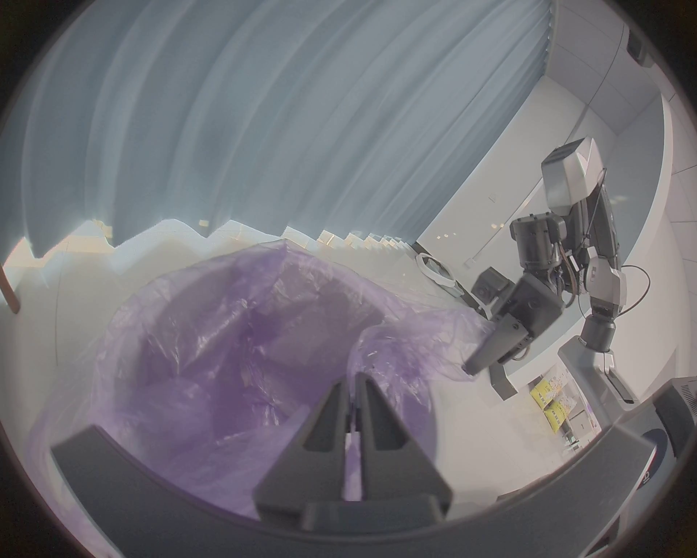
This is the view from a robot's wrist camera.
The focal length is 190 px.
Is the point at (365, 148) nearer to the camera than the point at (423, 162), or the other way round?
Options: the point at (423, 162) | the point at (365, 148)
the point at (365, 148)
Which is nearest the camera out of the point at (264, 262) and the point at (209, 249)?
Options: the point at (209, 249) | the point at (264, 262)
the point at (264, 262)
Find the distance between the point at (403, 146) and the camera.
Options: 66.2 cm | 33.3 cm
66.2 cm
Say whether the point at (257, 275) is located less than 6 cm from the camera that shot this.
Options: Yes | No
No
